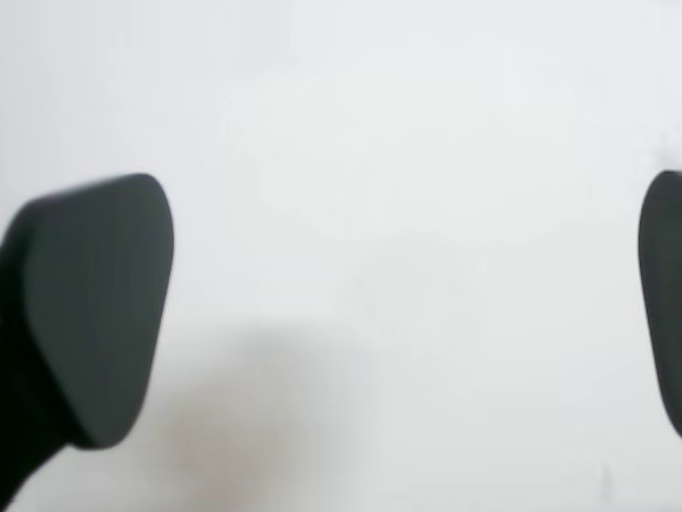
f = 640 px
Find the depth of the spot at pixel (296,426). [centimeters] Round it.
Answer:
18
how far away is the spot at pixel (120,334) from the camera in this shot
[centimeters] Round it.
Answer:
9
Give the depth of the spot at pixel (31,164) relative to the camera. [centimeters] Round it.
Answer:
21
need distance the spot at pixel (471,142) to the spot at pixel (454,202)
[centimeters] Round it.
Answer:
2
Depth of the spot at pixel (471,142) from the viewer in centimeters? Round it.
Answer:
20
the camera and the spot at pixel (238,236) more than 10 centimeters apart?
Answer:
Yes.
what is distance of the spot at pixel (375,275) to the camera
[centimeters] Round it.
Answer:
19
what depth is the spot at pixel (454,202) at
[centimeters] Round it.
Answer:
19
